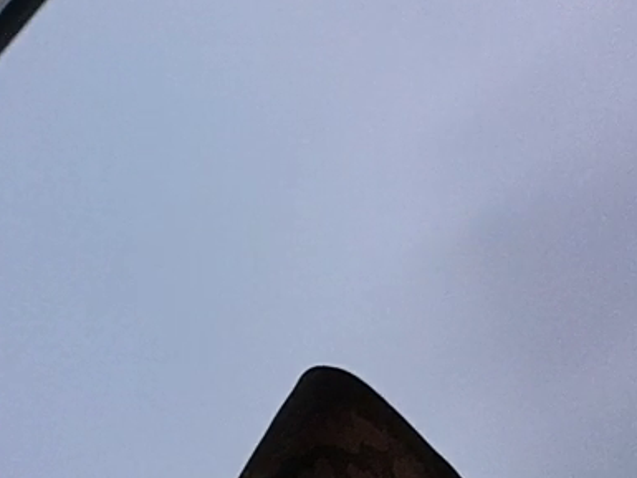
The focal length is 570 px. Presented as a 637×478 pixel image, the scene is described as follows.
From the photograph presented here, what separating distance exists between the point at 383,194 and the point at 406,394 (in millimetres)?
160

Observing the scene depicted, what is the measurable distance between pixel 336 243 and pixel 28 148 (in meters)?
0.295

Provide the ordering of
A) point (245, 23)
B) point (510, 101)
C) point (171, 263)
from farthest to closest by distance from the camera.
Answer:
point (171, 263)
point (245, 23)
point (510, 101)

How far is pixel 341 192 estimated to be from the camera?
0.414 metres

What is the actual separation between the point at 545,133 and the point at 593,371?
0.183 meters

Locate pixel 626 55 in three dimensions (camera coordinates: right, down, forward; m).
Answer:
(0.216, -0.123, 0.341)

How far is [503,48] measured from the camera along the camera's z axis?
0.361m

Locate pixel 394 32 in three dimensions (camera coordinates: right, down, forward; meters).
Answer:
(0.056, -0.143, 0.376)

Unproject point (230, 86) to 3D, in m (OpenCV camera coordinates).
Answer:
(-0.064, -0.115, 0.412)

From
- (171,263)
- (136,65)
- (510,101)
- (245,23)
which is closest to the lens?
(510,101)

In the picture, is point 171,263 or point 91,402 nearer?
point 171,263

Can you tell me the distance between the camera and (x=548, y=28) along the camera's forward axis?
0.350 m

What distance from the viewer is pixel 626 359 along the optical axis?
390 mm

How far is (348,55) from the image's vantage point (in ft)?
1.271

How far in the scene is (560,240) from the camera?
15.09 inches

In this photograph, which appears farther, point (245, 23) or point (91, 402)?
point (91, 402)

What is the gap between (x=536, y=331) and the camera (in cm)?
40.2

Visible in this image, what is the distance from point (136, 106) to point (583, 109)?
13.38 inches

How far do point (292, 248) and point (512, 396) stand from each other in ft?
0.686

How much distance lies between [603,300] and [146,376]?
1.293 ft

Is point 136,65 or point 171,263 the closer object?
point 136,65

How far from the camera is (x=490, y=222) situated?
1.286ft

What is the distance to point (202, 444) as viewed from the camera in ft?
1.638
